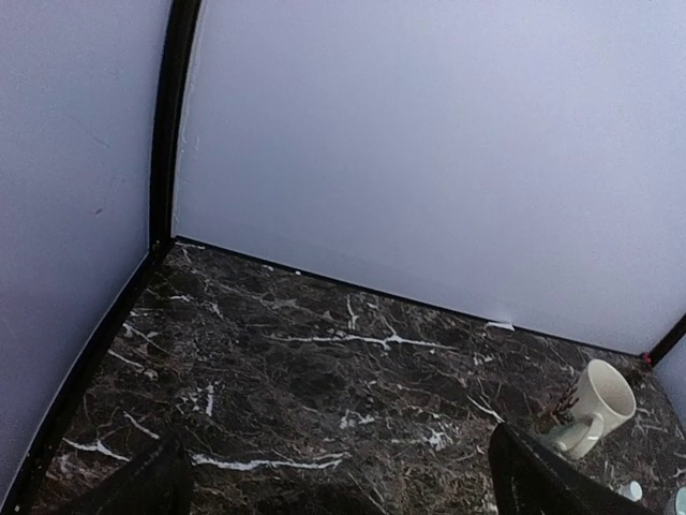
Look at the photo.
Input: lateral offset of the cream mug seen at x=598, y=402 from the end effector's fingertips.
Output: right: 29.8 centimeters
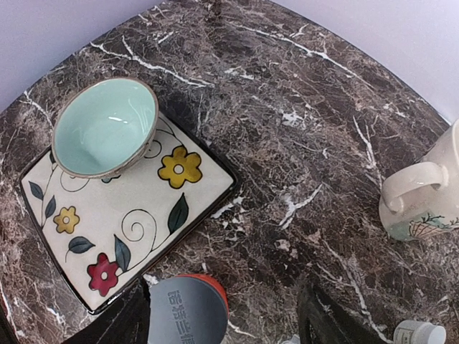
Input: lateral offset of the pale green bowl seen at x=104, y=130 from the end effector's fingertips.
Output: left: 13.5 centimeters
